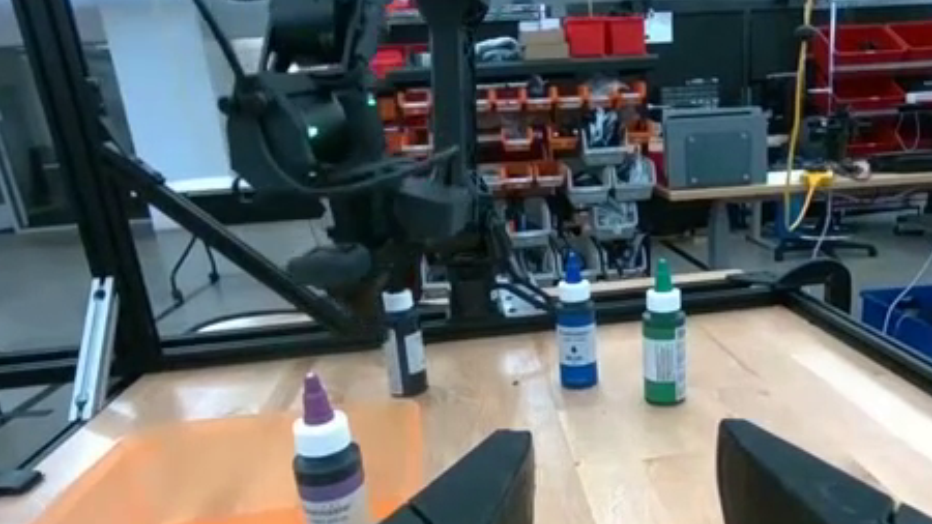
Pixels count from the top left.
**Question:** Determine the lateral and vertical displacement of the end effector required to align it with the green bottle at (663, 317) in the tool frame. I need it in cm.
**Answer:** In the gripper's own frame, pointing the fingers straight at the green bottle at (663, 317) calls for a shift of 6.7 centimetres right and 12.0 centimetres down.

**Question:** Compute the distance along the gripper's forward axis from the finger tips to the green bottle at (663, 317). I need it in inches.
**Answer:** 15.8 inches or so.

